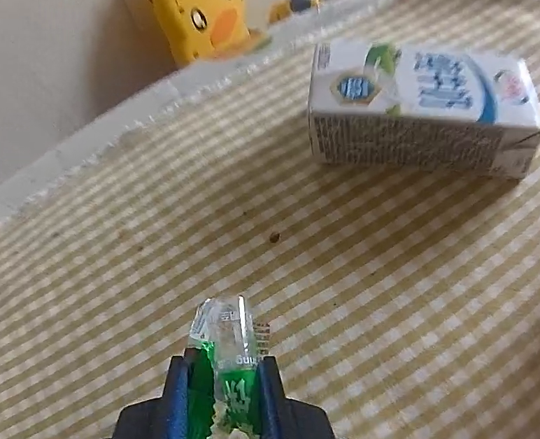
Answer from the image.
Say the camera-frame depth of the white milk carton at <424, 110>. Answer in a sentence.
The z-distance from the camera to the white milk carton at <424, 110> is 6.8 inches.

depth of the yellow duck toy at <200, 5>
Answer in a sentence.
From the look of it, the yellow duck toy at <200, 5> is 22.5 inches from the camera.

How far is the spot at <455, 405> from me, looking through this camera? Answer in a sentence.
The spot at <455, 405> is at a depth of 5.6 inches.

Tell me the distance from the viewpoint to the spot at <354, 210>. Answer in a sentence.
The spot at <354, 210> lies at roughly 7.8 inches from the camera.

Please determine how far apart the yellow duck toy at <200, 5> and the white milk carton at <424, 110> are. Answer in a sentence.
The distance of the yellow duck toy at <200, 5> from the white milk carton at <424, 110> is about 20.0 inches.

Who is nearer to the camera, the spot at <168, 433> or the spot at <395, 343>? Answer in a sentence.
The spot at <168, 433> and the spot at <395, 343> differ in depth, and the closer of them is the spot at <168, 433>.

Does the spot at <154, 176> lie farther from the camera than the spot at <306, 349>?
Yes

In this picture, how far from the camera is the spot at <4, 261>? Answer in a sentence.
The range from the camera to the spot at <4, 261> is 9.0 inches.

